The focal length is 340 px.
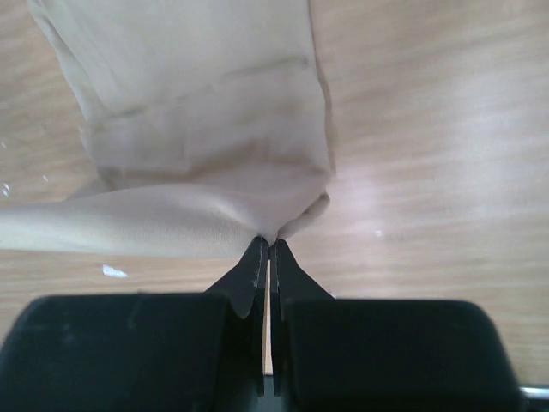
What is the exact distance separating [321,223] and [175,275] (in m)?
0.176

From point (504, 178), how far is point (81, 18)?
374mm

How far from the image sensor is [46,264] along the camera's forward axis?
0.423 metres

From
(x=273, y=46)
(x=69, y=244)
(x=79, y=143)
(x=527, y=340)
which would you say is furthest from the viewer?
(x=79, y=143)

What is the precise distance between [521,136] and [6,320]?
2.176ft

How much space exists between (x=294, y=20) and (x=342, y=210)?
0.154m

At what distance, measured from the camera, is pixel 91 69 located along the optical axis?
1.015 feet

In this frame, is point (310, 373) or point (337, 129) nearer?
point (310, 373)

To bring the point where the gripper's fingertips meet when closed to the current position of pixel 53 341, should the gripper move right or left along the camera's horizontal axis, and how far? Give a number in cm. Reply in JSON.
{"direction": "left", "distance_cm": 1.8}

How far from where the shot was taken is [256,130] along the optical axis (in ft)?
0.917

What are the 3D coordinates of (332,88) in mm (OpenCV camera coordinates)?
(43, -89, 257)

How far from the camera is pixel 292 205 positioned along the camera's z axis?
0.846ft

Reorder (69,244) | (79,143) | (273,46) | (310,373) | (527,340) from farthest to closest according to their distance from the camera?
(79,143)
(527,340)
(273,46)
(69,244)
(310,373)

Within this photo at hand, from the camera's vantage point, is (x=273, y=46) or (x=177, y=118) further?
(x=177, y=118)

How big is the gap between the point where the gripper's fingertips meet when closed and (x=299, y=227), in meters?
0.146

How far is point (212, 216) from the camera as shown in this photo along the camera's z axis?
201 millimetres

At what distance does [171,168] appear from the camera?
0.312 m

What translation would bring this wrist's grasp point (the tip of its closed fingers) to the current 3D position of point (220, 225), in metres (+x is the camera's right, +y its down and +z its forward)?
(-0.030, -0.006, 0.049)

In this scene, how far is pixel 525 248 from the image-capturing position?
0.256m

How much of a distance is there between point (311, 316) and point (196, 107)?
0.286 m

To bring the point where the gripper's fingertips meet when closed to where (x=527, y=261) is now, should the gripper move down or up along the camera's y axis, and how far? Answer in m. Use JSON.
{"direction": "down", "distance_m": 0.025}

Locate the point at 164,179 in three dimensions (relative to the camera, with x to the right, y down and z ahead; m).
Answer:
(-0.105, -0.024, 0.317)

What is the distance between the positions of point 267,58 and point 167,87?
9.5 centimetres

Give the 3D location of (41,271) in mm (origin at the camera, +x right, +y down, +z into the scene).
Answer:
(-304, 86, 431)

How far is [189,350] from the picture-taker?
0.032 m

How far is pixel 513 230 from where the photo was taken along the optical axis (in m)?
0.255

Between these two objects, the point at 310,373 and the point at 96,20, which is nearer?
the point at 310,373
